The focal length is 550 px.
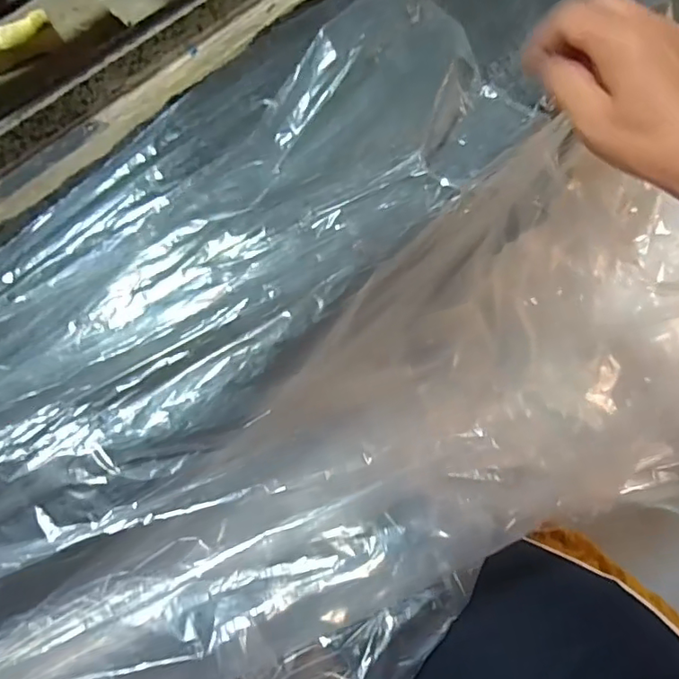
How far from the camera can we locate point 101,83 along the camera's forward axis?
15.62 inches

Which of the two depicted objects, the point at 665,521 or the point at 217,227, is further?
the point at 665,521

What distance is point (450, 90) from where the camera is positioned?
382 millimetres

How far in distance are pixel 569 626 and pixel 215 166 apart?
1.402ft

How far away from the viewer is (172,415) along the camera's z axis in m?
0.319

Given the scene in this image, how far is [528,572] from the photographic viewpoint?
0.433 metres

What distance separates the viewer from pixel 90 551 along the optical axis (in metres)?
0.323

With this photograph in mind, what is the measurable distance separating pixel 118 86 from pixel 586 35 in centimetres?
31.3

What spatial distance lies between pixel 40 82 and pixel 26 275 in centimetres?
13.7

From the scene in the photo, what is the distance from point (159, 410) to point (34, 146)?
0.710 feet

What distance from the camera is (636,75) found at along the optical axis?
29.6cm

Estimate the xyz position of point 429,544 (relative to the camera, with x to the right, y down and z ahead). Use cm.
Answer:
(6.8, 15.5, 40.8)

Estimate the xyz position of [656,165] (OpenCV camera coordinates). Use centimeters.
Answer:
(17.0, -9.3, 29.3)

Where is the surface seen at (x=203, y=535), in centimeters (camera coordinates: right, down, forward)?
(-9.0, 13.0, 36.2)

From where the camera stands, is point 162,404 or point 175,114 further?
point 175,114

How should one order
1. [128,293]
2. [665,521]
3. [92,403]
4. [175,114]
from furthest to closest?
1. [665,521]
2. [175,114]
3. [128,293]
4. [92,403]

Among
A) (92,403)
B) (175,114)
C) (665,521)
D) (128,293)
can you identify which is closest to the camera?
(92,403)

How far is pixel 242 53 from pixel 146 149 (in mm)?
105

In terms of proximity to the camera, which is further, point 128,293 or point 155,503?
point 128,293

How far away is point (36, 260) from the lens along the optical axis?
0.362 m

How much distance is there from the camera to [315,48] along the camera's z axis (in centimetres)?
37.0

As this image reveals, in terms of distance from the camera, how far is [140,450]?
12.36 inches

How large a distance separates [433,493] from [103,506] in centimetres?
24.4
